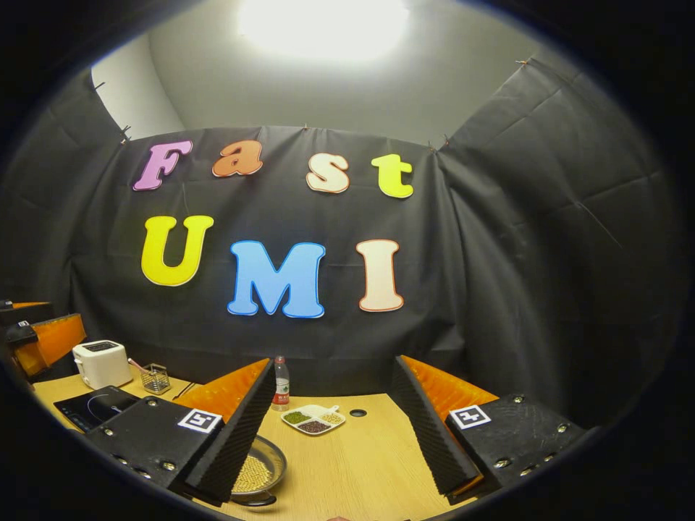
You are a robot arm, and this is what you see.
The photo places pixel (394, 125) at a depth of 2019 millimeters.
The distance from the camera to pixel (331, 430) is 474 millimeters.
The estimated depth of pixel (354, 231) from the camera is 904 millimeters.
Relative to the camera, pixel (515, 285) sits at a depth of 566 millimeters.
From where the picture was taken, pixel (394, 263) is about 878 millimeters away.
